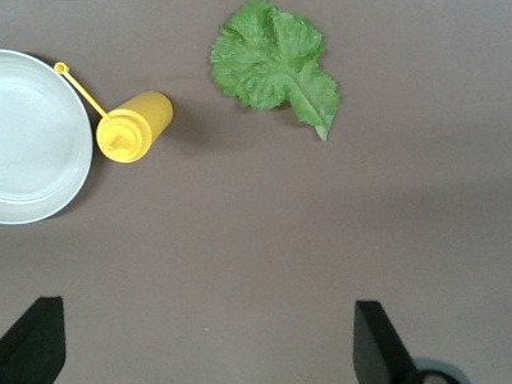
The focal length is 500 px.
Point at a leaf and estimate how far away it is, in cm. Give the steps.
Location: (266, 51)
Edge pixels: (217, 36), (337, 88)
Size in pixels = √((337 − 217)² + (88 − 36)²) = 131 px
True size ≈ 14.3 cm
Distance = focal length × true size / size in pixels = 500 × 14.3 / 131 = 54.6 cm
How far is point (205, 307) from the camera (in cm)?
60.1
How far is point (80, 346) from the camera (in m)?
0.614
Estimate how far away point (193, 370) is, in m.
0.618
